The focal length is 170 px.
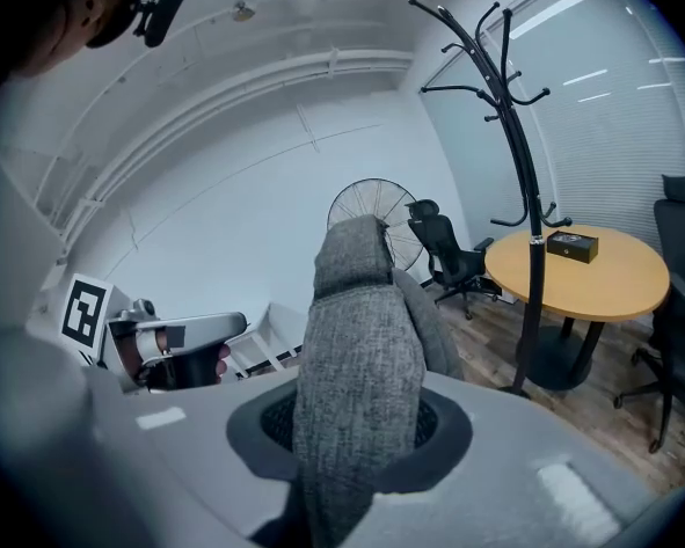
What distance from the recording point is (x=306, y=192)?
172.9cm

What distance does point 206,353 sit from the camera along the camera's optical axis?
0.503 feet

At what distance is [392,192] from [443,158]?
133.2cm

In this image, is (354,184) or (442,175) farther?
(442,175)

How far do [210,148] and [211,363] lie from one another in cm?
234.7

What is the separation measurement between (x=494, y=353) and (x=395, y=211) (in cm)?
130.2

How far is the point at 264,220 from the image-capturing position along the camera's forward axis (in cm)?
170.9

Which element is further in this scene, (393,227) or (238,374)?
(238,374)

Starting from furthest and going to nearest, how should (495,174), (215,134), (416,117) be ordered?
(416,117)
(215,134)
(495,174)

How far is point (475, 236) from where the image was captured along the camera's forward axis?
1773 millimetres

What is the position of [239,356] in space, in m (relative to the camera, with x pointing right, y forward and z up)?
(-1.245, 1.838, -0.978)

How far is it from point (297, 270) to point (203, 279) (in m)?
1.087

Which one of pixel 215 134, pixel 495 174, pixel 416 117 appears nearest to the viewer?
pixel 495 174

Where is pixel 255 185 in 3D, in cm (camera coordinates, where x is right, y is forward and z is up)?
(-90.7, 162.4, 90.9)

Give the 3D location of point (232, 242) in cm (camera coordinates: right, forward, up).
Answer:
(-116.3, 168.8, 33.0)

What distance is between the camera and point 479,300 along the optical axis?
1.517 meters

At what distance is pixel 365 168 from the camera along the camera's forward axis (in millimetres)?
1763

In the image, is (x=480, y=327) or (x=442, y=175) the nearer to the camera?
(x=480, y=327)

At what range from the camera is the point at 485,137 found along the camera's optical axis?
108.3cm

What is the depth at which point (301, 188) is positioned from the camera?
171.2 cm

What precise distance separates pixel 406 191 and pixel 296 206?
112.9 centimetres

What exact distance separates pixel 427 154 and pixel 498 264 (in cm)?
175.4

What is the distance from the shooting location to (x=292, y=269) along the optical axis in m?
1.854
